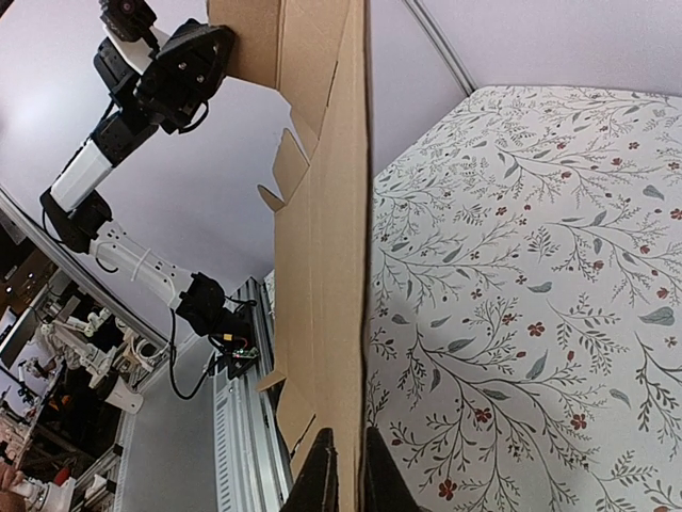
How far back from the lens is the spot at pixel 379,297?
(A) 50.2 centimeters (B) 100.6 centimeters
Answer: A
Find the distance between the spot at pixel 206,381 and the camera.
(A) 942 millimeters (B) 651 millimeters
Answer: B
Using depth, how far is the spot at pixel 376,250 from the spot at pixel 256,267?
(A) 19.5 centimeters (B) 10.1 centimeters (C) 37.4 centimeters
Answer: C
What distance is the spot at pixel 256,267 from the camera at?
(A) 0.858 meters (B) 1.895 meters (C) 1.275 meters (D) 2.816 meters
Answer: A
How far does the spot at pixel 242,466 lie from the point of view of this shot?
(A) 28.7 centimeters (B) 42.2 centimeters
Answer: B
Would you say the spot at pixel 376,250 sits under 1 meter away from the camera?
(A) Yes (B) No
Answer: A
